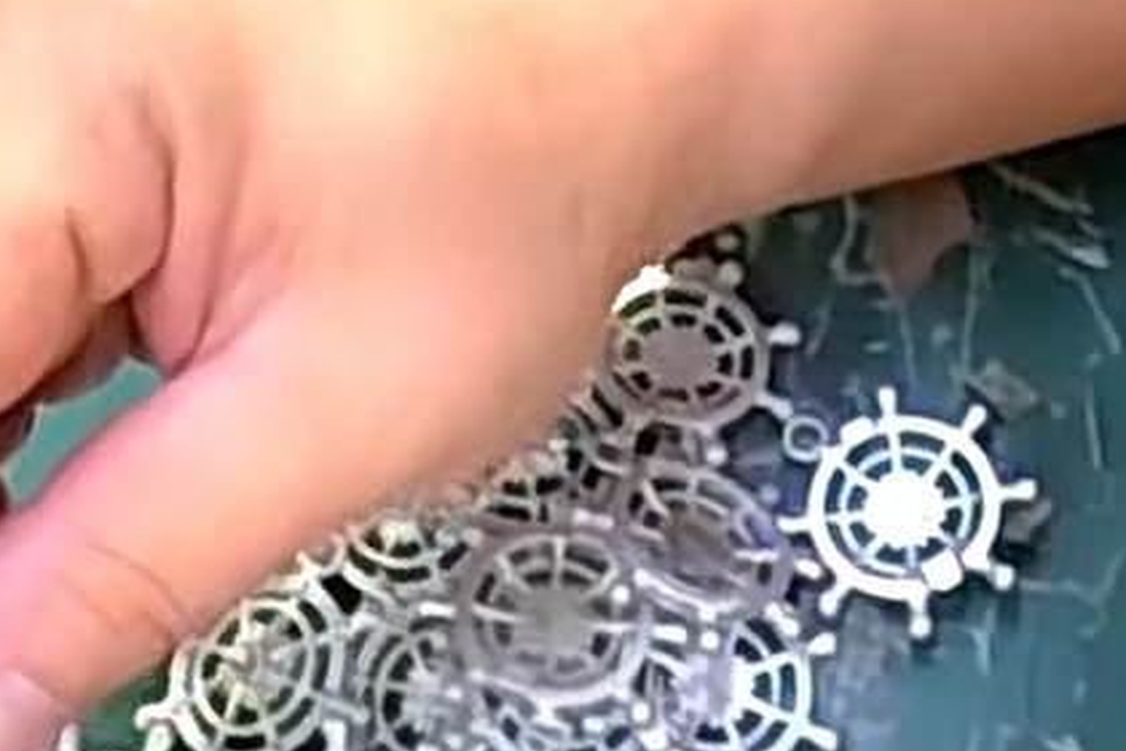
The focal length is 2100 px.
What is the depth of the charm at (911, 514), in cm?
27.9
